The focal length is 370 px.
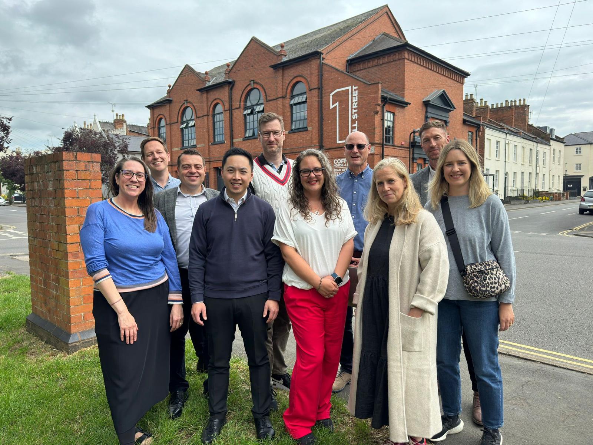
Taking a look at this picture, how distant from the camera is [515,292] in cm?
712

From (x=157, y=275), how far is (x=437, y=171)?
90.8 inches

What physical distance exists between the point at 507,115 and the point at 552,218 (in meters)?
28.4

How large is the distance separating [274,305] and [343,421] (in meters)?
1.16

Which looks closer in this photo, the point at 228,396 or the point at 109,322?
the point at 109,322

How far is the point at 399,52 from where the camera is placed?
70.0 ft

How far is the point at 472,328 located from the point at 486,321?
11cm

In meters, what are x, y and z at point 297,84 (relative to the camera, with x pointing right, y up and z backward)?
(0.06, 8.64, -23.45)

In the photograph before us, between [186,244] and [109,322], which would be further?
[186,244]

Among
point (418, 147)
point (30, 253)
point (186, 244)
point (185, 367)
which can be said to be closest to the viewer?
point (186, 244)

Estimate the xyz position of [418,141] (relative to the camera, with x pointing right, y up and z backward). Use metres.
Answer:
(7.40, 4.90, -22.73)

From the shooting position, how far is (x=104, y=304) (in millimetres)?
2668

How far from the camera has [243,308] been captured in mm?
2844

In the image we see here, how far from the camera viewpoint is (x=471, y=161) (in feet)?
9.08

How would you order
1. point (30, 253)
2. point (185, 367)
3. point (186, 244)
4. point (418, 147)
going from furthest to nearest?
point (418, 147)
point (30, 253)
point (185, 367)
point (186, 244)

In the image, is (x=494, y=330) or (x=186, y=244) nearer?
(x=494, y=330)

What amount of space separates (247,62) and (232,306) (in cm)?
2603

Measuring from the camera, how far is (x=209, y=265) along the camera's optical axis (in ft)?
9.52

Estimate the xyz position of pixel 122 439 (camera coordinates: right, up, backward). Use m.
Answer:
(-1.23, -1.54, -2.65)

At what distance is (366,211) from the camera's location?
2891 millimetres

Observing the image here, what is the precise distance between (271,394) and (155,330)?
3.47 feet

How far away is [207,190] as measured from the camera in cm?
356

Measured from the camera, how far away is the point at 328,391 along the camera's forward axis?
303cm
